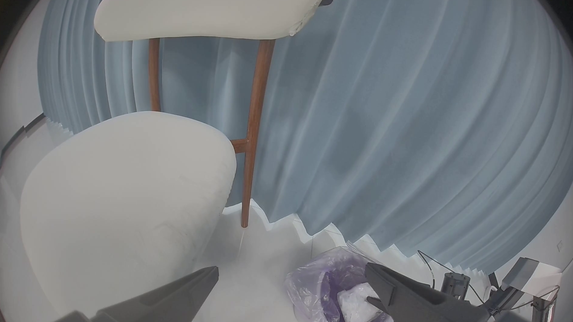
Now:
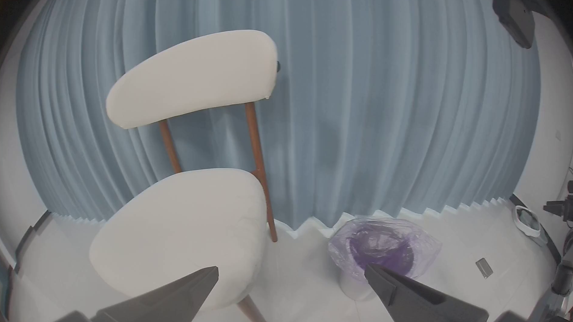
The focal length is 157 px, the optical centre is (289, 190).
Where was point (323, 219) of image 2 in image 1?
[306, 223]
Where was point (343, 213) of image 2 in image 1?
[330, 224]
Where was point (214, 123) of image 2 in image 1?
[219, 62]
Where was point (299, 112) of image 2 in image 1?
[331, 87]
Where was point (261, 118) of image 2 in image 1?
[280, 76]
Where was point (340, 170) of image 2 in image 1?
[349, 180]
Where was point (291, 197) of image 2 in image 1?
[278, 187]
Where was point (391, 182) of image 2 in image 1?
[395, 214]
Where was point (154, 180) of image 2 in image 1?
[134, 111]
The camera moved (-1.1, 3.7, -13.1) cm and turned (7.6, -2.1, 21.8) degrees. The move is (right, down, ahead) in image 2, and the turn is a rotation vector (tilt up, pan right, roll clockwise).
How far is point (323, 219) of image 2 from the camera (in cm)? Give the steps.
Same point in image 1: (306, 223)
Lens distortion: small
Corrected for the turn = (306, 223) rotated by (-7.6, 2.1, -21.8) degrees = (328, 235)
Parallax in y = 235 - 219 = 16 px
Pixels from centre = 235 - 190 = 45 px
Depth = (focal length × move down - pixels from centre × move ahead) / parallax = (157 × 3.7 - 45 × (-13.1)) / 16 = (580.9 - (-589.5)) / 16 = 1170.4 / 16 = 73.2 cm
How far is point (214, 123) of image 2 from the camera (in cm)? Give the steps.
Same point in image 1: (219, 62)
Lens distortion: too large to triangulate
Depth ≈ 49.5 cm
